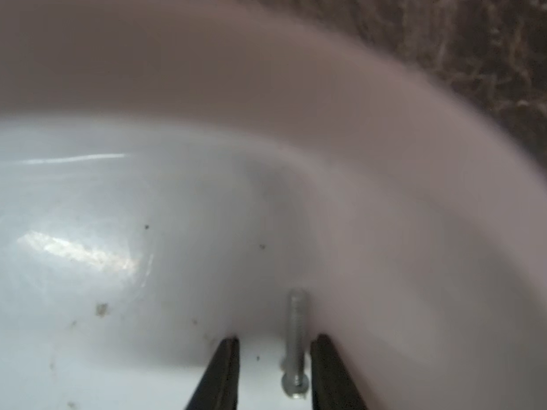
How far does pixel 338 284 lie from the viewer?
99mm

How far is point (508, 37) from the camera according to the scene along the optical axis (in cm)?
8.5

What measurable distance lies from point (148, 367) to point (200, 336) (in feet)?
0.061

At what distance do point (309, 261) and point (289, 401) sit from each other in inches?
2.04

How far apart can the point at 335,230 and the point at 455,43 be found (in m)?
0.061

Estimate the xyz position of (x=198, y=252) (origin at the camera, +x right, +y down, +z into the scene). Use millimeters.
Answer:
(-22, 12, 86)

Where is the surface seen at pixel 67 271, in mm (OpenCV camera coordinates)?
(-56, 17, 81)

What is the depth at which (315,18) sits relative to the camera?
0.242ft

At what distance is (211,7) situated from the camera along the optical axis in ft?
0.226

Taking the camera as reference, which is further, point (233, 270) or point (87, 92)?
point (233, 270)

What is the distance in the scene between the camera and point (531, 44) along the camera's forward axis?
8.7cm

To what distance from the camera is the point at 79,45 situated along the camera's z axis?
0.067 meters

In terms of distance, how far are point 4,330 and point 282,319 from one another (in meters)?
0.078

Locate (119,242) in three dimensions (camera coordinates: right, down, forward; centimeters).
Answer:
(-4.2, 0.9, 8.1)

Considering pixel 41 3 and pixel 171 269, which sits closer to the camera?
pixel 41 3

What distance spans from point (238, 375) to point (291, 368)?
0.064 ft

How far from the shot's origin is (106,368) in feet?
0.304

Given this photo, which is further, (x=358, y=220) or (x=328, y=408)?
(x=358, y=220)

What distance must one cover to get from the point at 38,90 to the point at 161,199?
3.6cm

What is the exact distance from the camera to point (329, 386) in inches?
2.98

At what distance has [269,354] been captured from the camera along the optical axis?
102mm
